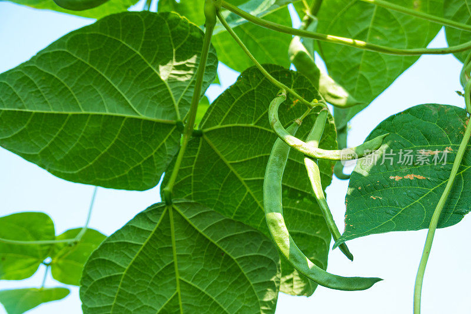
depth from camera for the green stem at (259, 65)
40.4 centimeters.
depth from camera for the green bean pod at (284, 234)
33.8 centimeters.
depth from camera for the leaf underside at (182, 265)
43.8 centimeters.
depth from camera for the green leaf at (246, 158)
45.5 centimeters.
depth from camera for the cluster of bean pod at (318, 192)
34.3 centimeters.
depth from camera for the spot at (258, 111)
44.6 centimeters.
